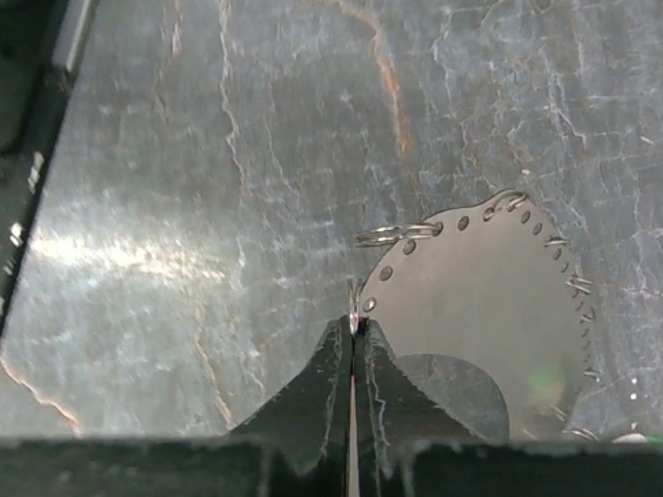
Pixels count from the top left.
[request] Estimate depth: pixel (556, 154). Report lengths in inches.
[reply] 12.0 inches.
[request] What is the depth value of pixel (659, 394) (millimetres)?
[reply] 276 millimetres.
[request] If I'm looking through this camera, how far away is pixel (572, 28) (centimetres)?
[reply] 32.6 centimetres.
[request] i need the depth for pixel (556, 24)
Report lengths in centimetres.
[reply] 32.6 centimetres.
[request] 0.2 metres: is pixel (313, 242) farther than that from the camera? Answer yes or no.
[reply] Yes.
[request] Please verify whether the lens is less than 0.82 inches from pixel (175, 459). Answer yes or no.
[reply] No.
